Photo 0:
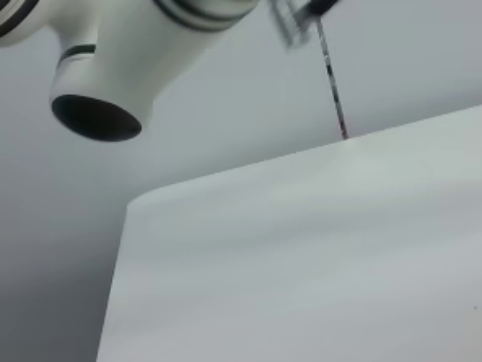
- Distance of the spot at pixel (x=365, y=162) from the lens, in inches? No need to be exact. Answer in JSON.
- {"answer_in": 30}
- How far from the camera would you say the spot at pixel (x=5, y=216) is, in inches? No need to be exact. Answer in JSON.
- {"answer_in": 34}
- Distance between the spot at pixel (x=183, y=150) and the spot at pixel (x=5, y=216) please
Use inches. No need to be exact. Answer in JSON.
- {"answer_in": 6}
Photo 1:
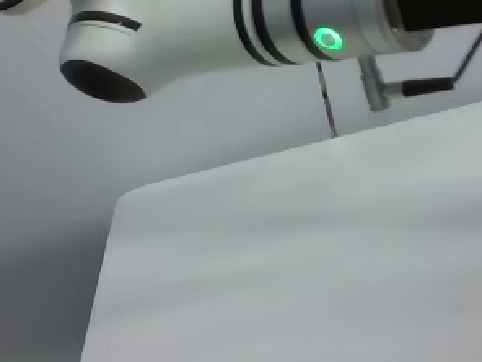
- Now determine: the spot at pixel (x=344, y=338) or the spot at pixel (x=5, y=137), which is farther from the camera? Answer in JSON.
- {"answer": "spot at pixel (x=5, y=137)"}
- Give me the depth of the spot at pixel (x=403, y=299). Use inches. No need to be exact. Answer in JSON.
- {"answer_in": 21}
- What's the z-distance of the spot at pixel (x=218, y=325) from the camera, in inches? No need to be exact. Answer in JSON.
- {"answer_in": 22}
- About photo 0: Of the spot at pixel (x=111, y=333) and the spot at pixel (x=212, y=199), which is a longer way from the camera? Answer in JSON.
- {"answer": "spot at pixel (x=212, y=199)"}
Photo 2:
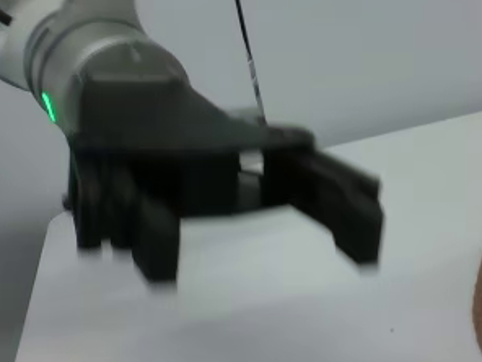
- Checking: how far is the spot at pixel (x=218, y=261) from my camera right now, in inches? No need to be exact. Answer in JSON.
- {"answer_in": 25}
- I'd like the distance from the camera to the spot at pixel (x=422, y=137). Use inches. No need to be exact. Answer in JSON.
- {"answer_in": 31}
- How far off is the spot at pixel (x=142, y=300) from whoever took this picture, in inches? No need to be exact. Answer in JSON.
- {"answer_in": 24}
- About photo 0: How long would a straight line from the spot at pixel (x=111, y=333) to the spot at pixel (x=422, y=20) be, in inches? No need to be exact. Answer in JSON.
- {"answer_in": 15}
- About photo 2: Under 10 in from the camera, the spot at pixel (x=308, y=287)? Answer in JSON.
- {"answer": false}
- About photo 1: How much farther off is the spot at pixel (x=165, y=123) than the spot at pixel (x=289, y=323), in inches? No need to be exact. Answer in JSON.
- {"answer_in": 12}
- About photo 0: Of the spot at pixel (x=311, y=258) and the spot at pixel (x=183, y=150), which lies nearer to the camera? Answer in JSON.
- {"answer": "spot at pixel (x=311, y=258)"}
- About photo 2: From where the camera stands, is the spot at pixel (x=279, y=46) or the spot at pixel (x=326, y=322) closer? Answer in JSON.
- {"answer": "spot at pixel (x=326, y=322)"}
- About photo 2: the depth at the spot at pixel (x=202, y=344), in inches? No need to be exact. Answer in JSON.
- {"answer_in": 21}
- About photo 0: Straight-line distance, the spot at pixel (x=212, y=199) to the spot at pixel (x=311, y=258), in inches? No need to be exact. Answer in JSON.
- {"answer_in": 7}
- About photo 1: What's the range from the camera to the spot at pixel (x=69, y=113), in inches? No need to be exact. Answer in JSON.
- {"answer_in": 33}
